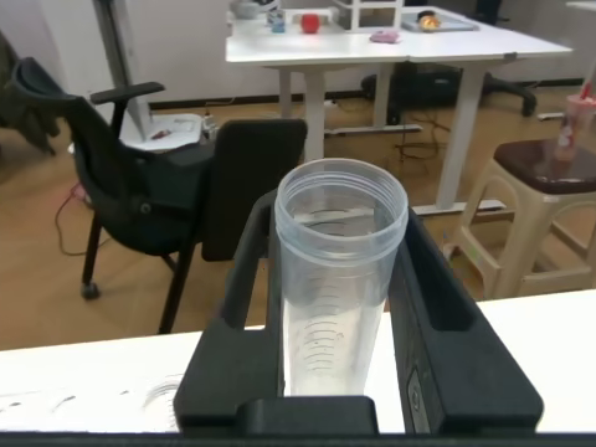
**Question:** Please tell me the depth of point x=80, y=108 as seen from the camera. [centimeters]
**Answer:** Around 70.2 centimeters

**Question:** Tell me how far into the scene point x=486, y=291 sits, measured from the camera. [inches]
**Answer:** Around 52.1 inches

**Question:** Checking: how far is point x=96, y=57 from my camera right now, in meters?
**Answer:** Around 1.537 meters

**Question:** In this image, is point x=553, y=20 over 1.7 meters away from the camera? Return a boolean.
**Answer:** True

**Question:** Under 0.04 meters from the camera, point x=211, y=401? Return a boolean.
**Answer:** False

